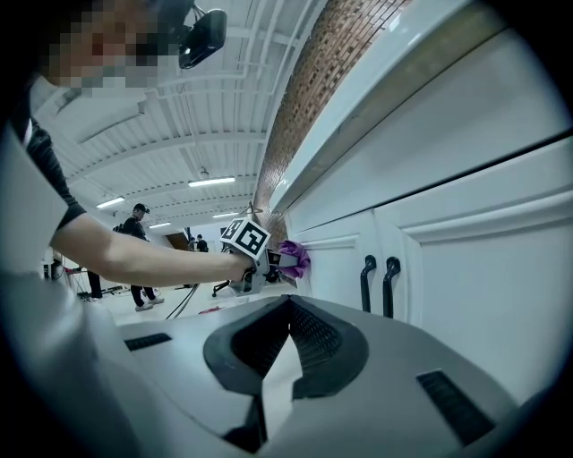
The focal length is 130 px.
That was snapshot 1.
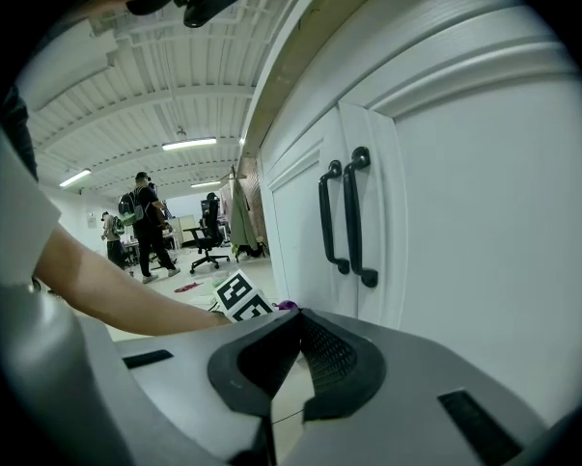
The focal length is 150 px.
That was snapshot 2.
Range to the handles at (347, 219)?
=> 10.9 cm.
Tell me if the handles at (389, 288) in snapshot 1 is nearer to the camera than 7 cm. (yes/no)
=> No.
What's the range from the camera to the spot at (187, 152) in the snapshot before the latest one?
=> 224.0 cm.
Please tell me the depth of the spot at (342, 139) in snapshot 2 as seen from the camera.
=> 12.7 cm.
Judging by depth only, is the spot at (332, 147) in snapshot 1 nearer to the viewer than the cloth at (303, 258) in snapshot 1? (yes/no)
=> Yes.
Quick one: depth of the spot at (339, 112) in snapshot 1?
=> 12.3 cm.
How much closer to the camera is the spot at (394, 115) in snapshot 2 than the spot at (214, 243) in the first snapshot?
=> 543.9 cm.
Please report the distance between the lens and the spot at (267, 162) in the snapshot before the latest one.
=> 237.6 cm.
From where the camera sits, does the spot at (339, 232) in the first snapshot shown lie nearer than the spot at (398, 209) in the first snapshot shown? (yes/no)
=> No.
